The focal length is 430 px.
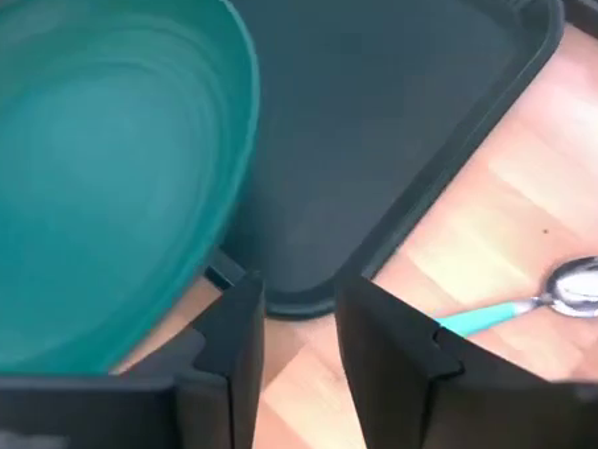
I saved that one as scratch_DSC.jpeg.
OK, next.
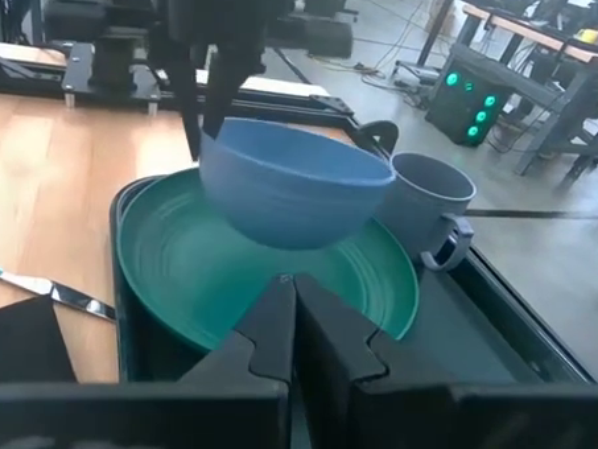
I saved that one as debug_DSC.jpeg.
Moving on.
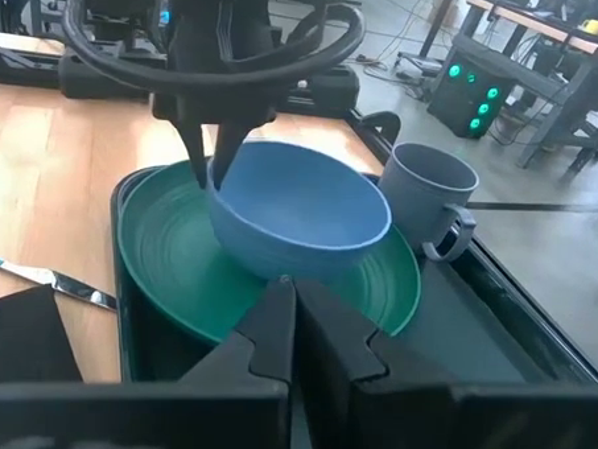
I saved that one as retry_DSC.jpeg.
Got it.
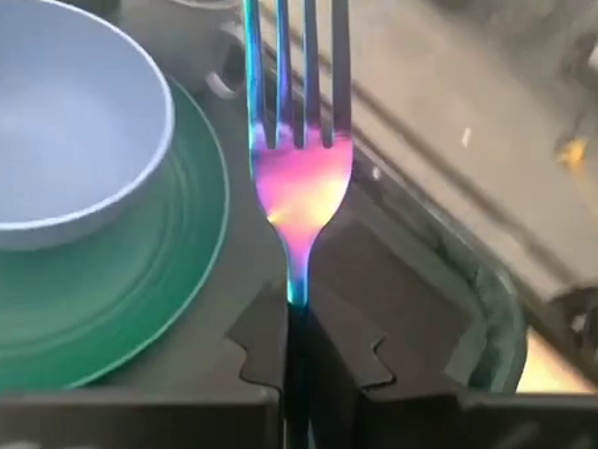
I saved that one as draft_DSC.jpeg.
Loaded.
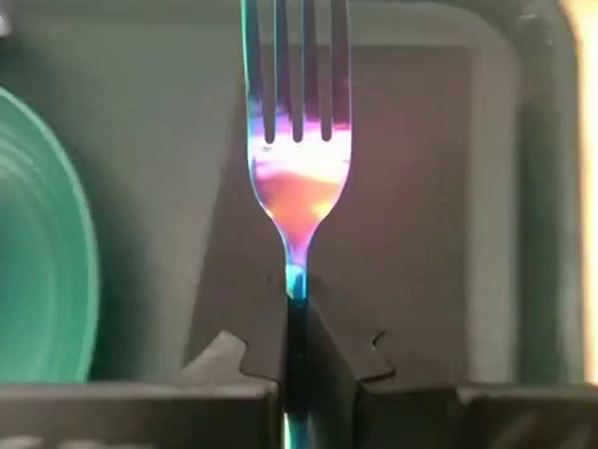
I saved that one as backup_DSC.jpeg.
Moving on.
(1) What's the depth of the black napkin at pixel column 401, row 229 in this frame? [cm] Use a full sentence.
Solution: In this image, the depth of the black napkin at pixel column 401, row 229 is roughly 21.5 cm.
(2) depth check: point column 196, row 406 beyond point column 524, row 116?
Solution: no
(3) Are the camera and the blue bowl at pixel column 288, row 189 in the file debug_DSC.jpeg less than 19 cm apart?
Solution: no
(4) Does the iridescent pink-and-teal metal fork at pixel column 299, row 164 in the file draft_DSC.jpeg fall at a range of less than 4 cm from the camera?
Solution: no
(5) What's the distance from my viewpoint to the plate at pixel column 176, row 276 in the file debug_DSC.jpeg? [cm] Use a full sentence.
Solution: Looking through the camera, the plate at pixel column 176, row 276 in the file debug_DSC.jpeg is about 34.5 cm away.
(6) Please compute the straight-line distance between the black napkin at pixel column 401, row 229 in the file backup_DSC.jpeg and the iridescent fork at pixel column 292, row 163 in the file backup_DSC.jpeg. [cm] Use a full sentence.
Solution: The actual distance between the black napkin at pixel column 401, row 229 in the file backup_DSC.jpeg and the iridescent fork at pixel column 292, row 163 in the file backup_DSC.jpeg is close to 12.2 cm.
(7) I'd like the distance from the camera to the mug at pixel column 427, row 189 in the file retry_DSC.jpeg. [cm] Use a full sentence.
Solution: The mug at pixel column 427, row 189 in the file retry_DSC.jpeg sits 40.2 cm from the camera.
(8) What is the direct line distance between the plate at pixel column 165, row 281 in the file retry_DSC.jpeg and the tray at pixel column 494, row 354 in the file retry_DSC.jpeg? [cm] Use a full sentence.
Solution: The distance of the plate at pixel column 165, row 281 in the file retry_DSC.jpeg from the tray at pixel column 494, row 354 in the file retry_DSC.jpeg is about 28.0 cm.
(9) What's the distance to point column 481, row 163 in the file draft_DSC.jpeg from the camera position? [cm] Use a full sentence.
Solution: Point column 481, row 163 in the file draft_DSC.jpeg lies at roughly 196.0 cm from the camera.
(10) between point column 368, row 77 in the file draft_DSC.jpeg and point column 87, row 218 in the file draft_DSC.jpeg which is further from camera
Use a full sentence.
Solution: In terms of distance to the camera, between point column 368, row 77 in the file draft_DSC.jpeg and point column 87, row 218 in the file draft_DSC.jpeg the larger belongs to point column 368, row 77 in the file draft_DSC.jpeg.
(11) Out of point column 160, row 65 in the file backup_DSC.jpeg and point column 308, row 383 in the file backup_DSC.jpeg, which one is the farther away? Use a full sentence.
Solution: As for point column 160, row 65 in the file backup_DSC.jpeg and point column 308, row 383 in the file backup_DSC.jpeg, the farther away is point column 160, row 65 in the file backup_DSC.jpeg.
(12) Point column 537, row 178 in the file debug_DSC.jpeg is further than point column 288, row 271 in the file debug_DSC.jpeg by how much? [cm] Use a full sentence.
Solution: The extra depth of point column 537, row 178 in the file debug_DSC.jpeg over point column 288, row 271 in the file debug_DSC.jpeg is 286.7 cm.
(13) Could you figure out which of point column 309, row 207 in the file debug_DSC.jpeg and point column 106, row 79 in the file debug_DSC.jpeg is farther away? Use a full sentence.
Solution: Checking point column 309, row 207 in the file debug_DSC.jpeg against point column 106, row 79 in the file debug_DSC.jpeg, the farther from the camera turns out to be point column 106, row 79 in the file debug_DSC.jpeg.
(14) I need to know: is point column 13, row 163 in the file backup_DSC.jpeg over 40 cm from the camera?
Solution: no
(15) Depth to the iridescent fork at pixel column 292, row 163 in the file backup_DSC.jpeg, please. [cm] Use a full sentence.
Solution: The image puts the iridescent fork at pixel column 292, row 163 in the file backup_DSC.jpeg at a depth of 10.6 cm.
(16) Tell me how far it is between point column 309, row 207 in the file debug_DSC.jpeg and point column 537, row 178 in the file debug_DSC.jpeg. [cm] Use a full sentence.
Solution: The straight-line distance between point column 309, row 207 in the file debug_DSC.jpeg and point column 537, row 178 in the file debug_DSC.jpeg is 345.1 cm.
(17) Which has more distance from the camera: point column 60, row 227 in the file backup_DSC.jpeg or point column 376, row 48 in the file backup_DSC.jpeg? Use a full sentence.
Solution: Between point column 376, row 48 in the file backup_DSC.jpeg and point column 60, row 227 in the file backup_DSC.jpeg, the object deeper in the scene is point column 376, row 48 in the file backup_DSC.jpeg.
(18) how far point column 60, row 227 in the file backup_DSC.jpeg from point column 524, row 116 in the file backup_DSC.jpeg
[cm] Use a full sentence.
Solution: In the real scene, point column 60, row 227 in the file backup_DSC.jpeg and point column 524, row 116 in the file backup_DSC.jpeg are separated by 22.9 cm, point to point.
